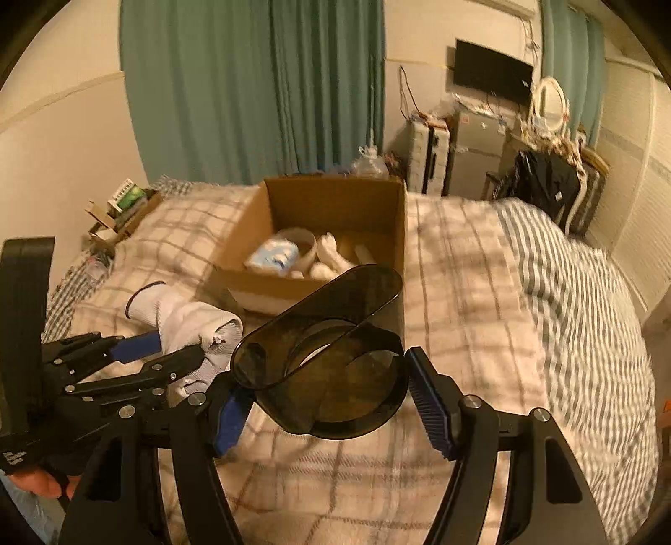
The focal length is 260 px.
Prompt: Quick one: depth of the point at x=472, y=131 (cm)? Use a full sentence.
Response: In camera coordinates, the point at x=472, y=131 has a depth of 144.5 cm.

Prompt: Give me the range from the camera to the point at x=260, y=199. Measure in cm. Use a full sentence.
Response: In this image, the depth of the point at x=260, y=199 is roughly 37.4 cm.

Prompt: Give the depth of the point at x=331, y=94 relative to the camera. Measure in cm. Use a full sentence.
Response: The z-distance from the camera to the point at x=331, y=94 is 181.6 cm.

Prompt: For this photo, is the point at x=437, y=152 or the point at x=367, y=489 closer to the camera? Use a full sentence.
Response: Of the point at x=437, y=152 and the point at x=367, y=489, the lower depth value goes to the point at x=367, y=489.

